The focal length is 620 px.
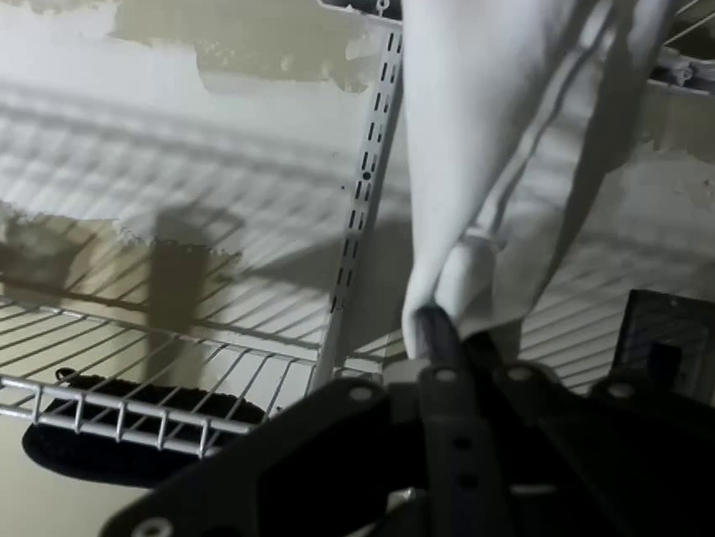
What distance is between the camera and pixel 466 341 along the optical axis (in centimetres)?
14.7

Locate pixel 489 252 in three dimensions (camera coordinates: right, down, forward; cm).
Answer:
(3.4, -0.4, 16.0)

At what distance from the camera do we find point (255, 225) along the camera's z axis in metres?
0.689

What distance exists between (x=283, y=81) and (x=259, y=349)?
0.985 feet

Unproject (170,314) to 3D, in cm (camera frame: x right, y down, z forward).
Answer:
(-21.2, 5.2, 69.6)

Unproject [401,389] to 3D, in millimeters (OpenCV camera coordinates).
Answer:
(9, 25, 130)

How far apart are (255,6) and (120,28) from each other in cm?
14.9

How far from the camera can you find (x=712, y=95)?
0.613m

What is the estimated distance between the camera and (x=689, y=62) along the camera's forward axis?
1.977ft

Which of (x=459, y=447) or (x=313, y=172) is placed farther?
(x=313, y=172)

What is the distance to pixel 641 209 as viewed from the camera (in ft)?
2.240

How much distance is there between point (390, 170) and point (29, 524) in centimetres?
59.5

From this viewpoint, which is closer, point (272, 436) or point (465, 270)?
point (272, 436)

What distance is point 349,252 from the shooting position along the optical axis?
68.9cm

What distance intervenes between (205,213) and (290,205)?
9.6 centimetres

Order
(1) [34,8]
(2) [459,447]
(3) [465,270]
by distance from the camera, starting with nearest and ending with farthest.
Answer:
1. (2) [459,447]
2. (3) [465,270]
3. (1) [34,8]

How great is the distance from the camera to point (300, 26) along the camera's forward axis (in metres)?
0.672

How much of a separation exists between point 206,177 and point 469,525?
25.49 inches

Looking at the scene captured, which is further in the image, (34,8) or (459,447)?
(34,8)

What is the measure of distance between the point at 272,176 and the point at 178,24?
0.193m

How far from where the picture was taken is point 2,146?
0.678 meters

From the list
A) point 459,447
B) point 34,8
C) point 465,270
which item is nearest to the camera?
point 459,447

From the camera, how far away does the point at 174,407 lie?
0.387m
